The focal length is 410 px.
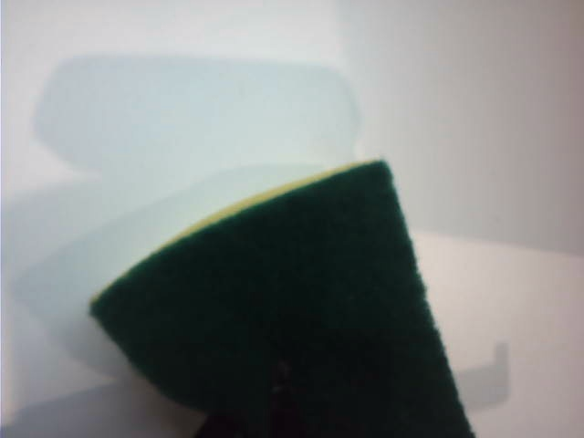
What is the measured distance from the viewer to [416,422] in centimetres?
9.9

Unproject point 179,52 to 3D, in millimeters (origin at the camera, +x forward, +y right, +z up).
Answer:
(107, -31, 43)

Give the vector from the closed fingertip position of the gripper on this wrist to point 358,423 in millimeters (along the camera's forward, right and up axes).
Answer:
(0, 23, -9)

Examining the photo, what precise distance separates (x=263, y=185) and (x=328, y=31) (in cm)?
5.0

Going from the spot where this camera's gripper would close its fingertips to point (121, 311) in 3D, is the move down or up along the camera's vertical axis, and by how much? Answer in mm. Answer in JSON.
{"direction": "up", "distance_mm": 20}

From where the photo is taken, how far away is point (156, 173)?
0.341ft

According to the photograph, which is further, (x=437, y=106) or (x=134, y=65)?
(x=437, y=106)

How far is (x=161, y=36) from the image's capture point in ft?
0.348

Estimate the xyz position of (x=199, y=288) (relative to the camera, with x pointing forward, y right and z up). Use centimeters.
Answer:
(8.1, -2.0, -1.3)

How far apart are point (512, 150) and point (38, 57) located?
5.65 inches

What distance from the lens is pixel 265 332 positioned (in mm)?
85

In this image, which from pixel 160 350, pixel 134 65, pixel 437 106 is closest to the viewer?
pixel 160 350

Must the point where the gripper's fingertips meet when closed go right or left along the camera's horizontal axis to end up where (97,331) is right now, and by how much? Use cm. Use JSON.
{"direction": "left", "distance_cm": 3.9}

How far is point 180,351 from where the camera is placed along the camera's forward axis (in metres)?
0.082

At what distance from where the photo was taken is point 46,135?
0.096m

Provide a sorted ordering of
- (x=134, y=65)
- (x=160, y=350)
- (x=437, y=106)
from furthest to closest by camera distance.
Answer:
(x=437, y=106)
(x=134, y=65)
(x=160, y=350)

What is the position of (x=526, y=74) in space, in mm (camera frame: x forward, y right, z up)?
(148, 81, 52)

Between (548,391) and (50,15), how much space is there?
0.188 metres

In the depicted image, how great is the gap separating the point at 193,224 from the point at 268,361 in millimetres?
41

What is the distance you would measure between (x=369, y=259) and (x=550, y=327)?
96 millimetres

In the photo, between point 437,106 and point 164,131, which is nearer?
point 164,131

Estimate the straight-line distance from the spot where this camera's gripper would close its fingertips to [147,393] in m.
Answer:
0.029

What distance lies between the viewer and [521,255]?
0.144 m

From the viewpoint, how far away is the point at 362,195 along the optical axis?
9.1 cm

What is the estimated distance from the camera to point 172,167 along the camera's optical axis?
0.106m

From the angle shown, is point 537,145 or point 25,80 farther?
point 537,145

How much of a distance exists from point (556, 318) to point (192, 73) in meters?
0.146
